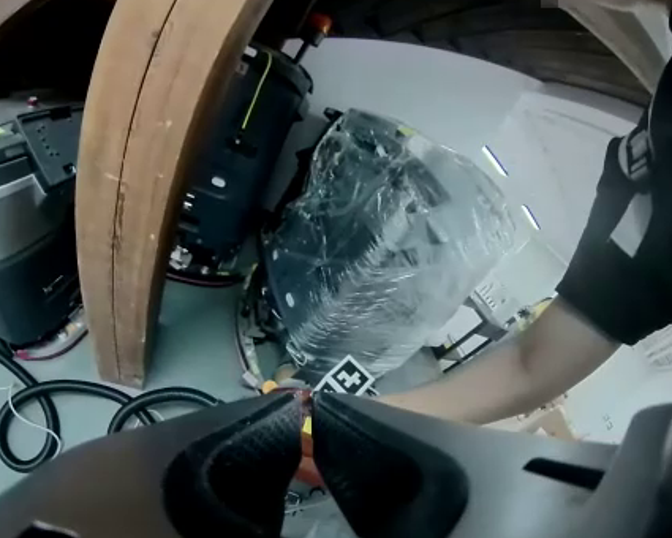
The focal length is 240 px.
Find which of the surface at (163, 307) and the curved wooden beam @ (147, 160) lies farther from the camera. The surface at (163, 307)
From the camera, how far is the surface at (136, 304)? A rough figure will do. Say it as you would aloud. Three hundred eighty-six millimetres
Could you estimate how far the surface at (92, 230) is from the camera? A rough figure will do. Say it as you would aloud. Two hundred seventy-four millimetres
